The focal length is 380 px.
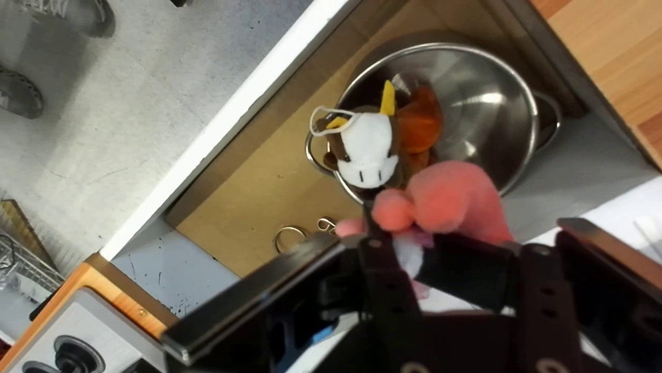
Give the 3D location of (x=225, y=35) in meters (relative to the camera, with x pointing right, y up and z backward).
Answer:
(-0.215, 0.311, -0.782)

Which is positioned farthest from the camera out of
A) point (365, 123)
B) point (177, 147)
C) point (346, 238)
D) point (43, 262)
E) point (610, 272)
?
point (43, 262)

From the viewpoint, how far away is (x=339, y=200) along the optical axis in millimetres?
323

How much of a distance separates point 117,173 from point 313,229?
0.899 metres

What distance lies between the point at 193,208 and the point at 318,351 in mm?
169

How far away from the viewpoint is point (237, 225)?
35.4 centimetres

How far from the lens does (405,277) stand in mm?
100

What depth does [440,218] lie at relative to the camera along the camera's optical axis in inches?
5.26

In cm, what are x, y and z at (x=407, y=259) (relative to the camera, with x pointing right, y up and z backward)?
(2.8, -2.6, -13.7)

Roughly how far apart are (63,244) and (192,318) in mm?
1428

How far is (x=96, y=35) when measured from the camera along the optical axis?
834 millimetres

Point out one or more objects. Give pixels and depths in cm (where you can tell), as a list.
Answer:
- orange-brown toy [421,121]: 23.3 cm
- pot [497,129]: 23.2 cm
- pink plush toy [457,202]

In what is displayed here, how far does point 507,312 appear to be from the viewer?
88mm

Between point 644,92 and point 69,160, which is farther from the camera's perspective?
point 69,160

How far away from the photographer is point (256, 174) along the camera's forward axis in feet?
1.056

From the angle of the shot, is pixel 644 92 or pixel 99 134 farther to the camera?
pixel 99 134

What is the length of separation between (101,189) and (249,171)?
96.0cm

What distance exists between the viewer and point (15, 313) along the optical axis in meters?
1.138
